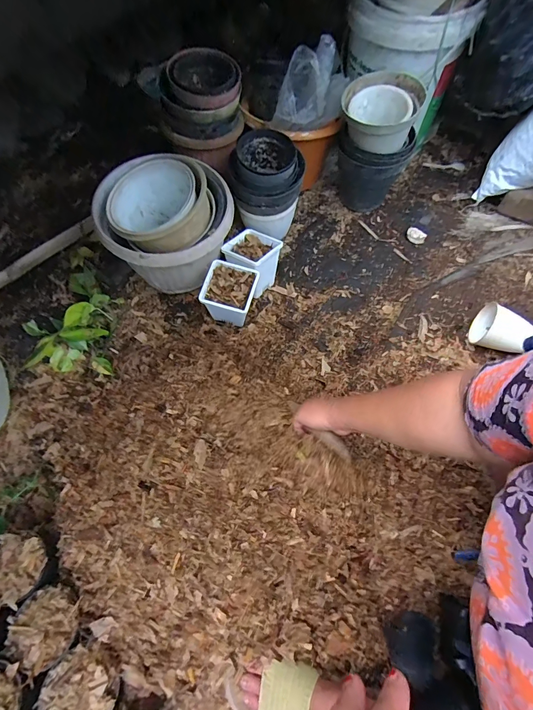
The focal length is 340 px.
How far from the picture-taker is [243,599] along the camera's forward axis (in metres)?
0.469

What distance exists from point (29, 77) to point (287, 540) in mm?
1307

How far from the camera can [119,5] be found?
101.1cm

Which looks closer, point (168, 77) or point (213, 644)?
point (213, 644)

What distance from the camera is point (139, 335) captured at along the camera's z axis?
780 mm

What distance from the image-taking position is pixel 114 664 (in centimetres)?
47.2

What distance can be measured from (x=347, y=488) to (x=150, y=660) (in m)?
0.378

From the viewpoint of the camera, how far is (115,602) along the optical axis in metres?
0.499

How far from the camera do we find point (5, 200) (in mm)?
914

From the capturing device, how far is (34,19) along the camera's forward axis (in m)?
0.882

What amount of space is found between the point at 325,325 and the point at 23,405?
26.79 inches

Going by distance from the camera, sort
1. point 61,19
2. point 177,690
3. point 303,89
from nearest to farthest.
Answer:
1. point 177,690
2. point 303,89
3. point 61,19

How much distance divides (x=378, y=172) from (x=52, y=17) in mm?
964

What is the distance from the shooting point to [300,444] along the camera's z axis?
1.880 feet

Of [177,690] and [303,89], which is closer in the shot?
[177,690]

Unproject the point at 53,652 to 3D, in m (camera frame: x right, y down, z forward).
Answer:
(-0.296, 0.413, 0.471)

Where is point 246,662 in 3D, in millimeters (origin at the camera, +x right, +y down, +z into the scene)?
(-29, 443, 488)

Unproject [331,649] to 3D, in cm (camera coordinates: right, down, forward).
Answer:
(9.3, 42.5, 49.0)

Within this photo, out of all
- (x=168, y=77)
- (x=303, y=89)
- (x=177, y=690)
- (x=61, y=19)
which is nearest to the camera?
(x=177, y=690)

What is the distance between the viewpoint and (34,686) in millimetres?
452

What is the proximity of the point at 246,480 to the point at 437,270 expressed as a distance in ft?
2.380

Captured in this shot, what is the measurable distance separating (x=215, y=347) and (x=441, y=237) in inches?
27.55
